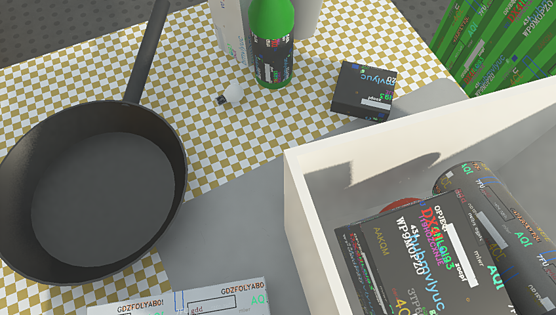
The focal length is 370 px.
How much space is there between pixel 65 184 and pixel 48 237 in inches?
2.83

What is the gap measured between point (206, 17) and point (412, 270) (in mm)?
536

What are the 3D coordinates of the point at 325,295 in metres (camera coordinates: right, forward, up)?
(0.033, 0.261, -0.097)

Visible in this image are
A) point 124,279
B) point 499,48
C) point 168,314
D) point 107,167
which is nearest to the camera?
point 168,314

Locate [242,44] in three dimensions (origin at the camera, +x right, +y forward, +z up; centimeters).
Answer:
(-5.1, 53.6, 16.3)

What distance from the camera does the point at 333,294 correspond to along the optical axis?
8.92 inches

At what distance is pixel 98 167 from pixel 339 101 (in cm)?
34.2

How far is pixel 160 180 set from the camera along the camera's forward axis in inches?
19.49

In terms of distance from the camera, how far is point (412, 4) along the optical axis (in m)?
1.700

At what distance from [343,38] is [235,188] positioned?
30.3cm

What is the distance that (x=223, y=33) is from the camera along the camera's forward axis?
21.67 inches

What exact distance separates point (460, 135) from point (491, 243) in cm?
9.7

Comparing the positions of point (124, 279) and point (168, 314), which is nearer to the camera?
point (168, 314)

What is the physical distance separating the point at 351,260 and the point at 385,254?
0.052 meters

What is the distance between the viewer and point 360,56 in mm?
585

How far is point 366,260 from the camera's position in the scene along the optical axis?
0.254 meters

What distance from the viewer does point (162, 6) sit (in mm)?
540

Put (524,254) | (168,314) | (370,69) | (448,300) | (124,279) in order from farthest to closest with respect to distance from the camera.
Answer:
1. (370,69)
2. (124,279)
3. (168,314)
4. (524,254)
5. (448,300)

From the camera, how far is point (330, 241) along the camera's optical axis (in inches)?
18.00

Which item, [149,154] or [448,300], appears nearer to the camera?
[448,300]

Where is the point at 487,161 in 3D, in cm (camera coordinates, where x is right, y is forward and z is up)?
(24.6, 43.7, -0.4)

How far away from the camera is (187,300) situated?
39.6cm
